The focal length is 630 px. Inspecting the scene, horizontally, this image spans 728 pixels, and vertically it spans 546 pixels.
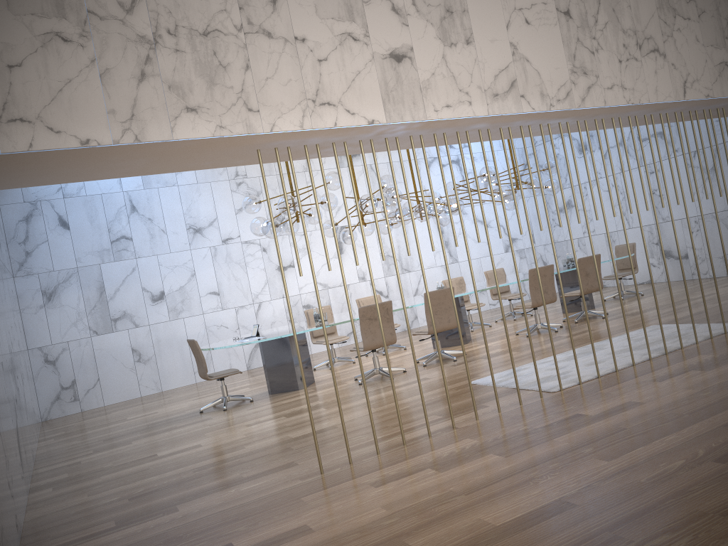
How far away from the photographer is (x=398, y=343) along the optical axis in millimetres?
11909

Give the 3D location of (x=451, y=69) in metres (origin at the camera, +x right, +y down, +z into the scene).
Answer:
(0.72, -1.67, 5.18)

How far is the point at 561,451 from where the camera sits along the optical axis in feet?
13.6

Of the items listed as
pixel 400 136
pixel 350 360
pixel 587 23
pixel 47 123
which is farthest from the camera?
pixel 350 360

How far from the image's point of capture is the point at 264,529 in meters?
3.80

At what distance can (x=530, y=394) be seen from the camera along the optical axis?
583 cm

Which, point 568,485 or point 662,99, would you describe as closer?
point 568,485

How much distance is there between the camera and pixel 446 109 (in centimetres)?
512

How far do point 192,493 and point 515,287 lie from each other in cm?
1173

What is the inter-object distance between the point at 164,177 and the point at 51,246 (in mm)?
2346

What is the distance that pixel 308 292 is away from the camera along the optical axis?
12999 mm

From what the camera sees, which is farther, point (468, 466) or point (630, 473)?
point (468, 466)

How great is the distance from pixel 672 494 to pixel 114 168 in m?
4.10

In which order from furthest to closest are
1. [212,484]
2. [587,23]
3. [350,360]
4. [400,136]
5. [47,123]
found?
[350,360] → [587,23] → [400,136] → [212,484] → [47,123]

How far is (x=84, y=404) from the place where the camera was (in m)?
11.0

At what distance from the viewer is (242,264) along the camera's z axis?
12440 millimetres

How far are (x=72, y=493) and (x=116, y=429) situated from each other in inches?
119

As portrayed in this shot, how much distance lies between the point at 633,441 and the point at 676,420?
18.4 inches

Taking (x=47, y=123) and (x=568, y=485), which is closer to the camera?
(x=568, y=485)

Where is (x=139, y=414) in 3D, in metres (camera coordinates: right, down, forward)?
(-3.35, 2.11, 9.41)

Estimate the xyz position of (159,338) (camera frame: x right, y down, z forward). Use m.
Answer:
(-3.77, 1.20, 11.64)

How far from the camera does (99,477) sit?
5.94m

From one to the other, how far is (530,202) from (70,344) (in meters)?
10.9
